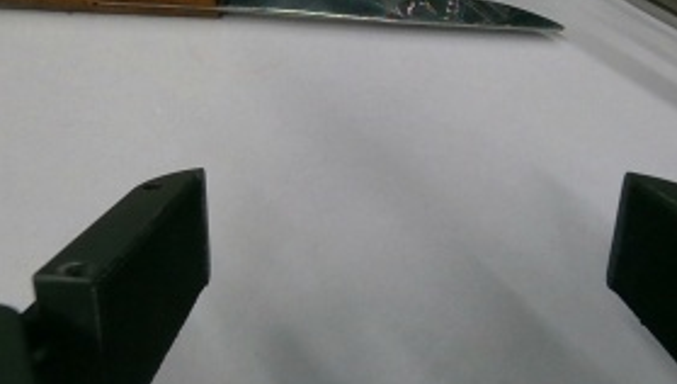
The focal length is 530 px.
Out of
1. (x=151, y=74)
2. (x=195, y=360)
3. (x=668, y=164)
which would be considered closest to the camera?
(x=195, y=360)

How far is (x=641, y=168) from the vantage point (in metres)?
0.135

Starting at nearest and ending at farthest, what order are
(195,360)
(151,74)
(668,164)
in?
(195,360), (668,164), (151,74)

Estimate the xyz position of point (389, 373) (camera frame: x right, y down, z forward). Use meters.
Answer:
(0.011, 0.038, 0.112)

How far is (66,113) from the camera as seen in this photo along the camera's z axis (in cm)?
14.9

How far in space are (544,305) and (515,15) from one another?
0.297ft

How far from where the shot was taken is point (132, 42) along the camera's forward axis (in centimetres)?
16.3

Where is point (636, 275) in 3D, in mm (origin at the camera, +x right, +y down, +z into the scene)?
(50, 14, 88)

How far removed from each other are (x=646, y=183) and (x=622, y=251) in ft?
0.043

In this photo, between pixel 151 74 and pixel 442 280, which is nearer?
pixel 442 280

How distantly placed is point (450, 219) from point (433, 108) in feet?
0.115

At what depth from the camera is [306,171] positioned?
13.7cm

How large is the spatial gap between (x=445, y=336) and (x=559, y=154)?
0.059 meters

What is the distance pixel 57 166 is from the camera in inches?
5.52

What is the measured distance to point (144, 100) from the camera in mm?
151

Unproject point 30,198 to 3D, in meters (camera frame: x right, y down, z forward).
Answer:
(-0.078, 0.001, 0.136)

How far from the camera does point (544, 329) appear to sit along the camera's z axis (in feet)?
0.378

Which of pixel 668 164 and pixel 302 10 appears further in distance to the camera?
pixel 302 10

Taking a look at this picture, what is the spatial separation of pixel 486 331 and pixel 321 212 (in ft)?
0.154

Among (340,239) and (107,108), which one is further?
(107,108)

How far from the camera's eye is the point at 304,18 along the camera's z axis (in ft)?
0.544

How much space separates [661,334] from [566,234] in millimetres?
45

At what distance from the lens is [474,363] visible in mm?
112
